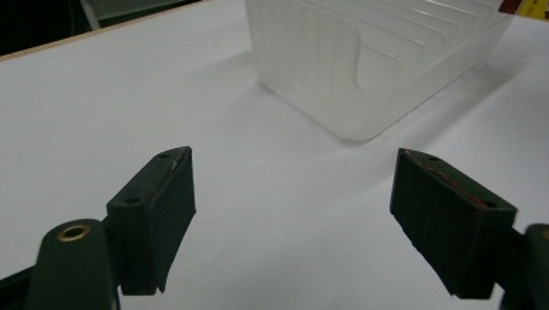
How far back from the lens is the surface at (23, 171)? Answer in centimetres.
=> roughly 21.9 centimeters
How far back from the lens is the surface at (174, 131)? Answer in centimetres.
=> roughly 24.7 centimeters
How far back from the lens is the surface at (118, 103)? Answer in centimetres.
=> roughly 27.5 centimeters
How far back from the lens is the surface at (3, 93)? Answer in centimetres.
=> roughly 28.7 centimeters
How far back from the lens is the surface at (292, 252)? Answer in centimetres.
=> roughly 17.7 centimeters
